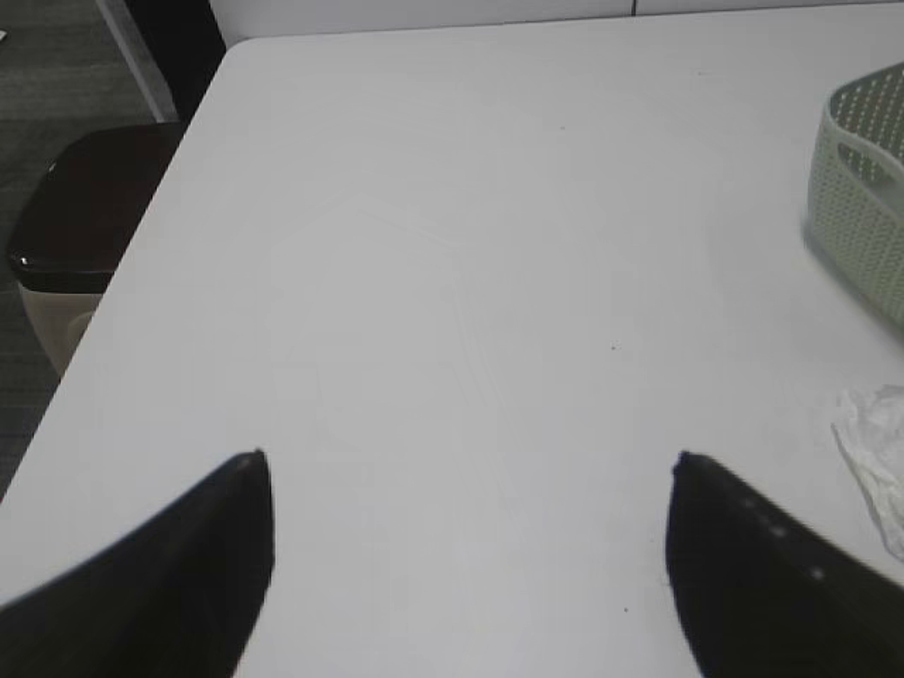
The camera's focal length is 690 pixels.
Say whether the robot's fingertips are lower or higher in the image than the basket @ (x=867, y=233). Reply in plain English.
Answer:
The robot's fingertips are lower in the image.
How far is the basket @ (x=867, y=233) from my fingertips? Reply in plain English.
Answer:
Distance from the fingertips to the basket @ (x=867, y=233): 0.345 m.
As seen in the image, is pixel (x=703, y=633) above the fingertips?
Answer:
No.
